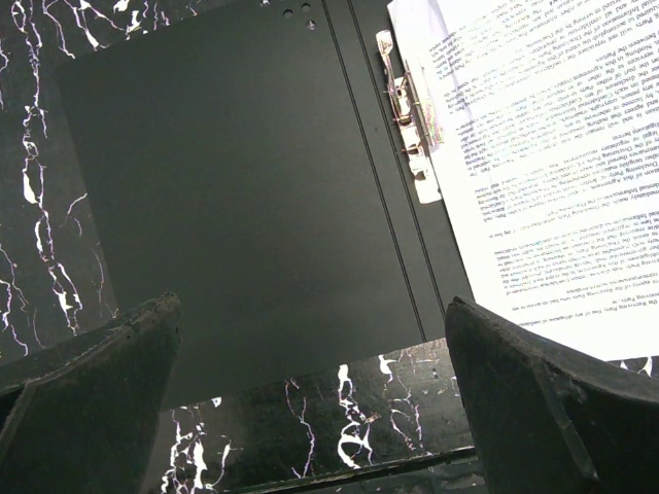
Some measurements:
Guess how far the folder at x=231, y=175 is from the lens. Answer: Approximately 35.8 centimetres.
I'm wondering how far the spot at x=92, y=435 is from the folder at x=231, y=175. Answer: Approximately 28.6 centimetres.
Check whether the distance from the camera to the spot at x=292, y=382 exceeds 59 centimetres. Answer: No.
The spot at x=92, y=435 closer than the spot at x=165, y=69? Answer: Yes.
